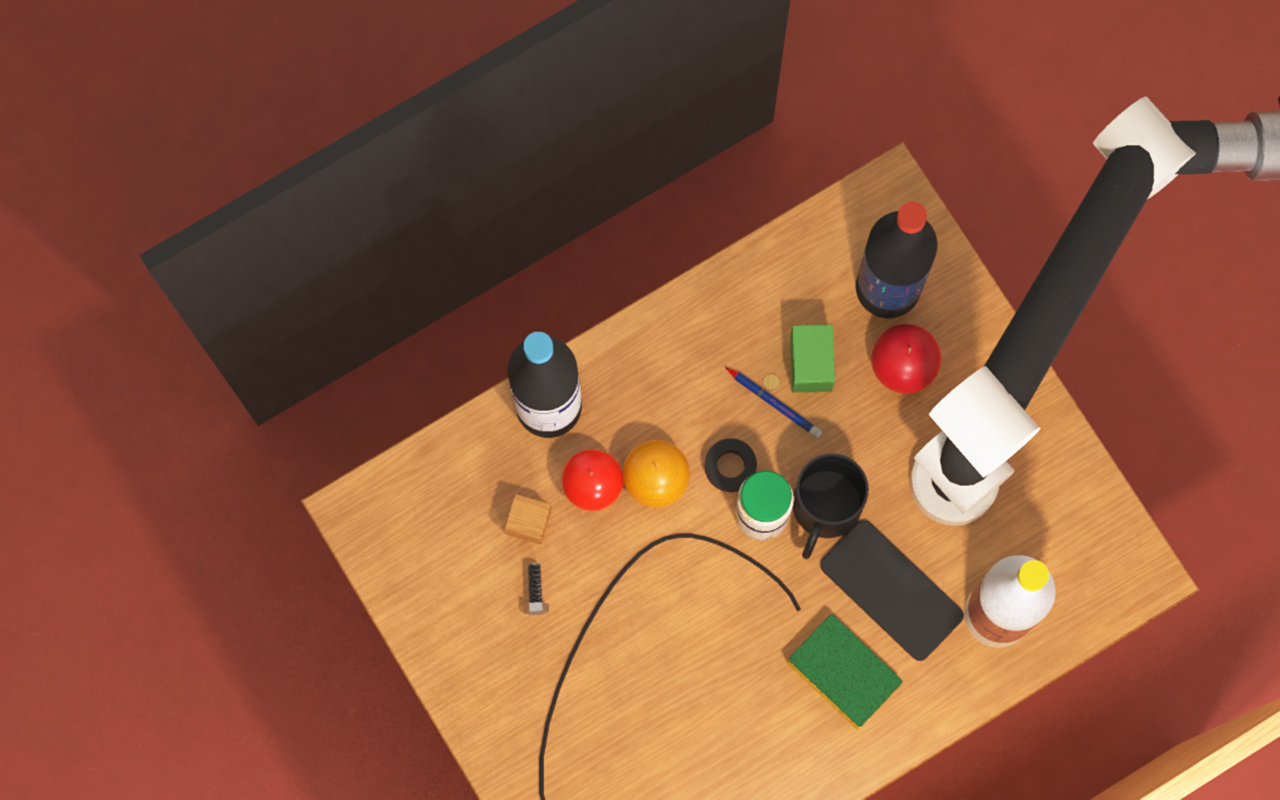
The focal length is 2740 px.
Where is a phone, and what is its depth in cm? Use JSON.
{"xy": [892, 590], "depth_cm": 308.7}
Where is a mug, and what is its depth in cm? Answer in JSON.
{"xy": [829, 497], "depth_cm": 311.3}
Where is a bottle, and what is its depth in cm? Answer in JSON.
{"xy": [896, 262], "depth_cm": 295.9}
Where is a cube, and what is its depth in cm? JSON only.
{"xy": [528, 519], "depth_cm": 307.1}
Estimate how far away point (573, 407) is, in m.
3.044
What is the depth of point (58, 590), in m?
3.715
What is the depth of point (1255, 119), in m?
2.933
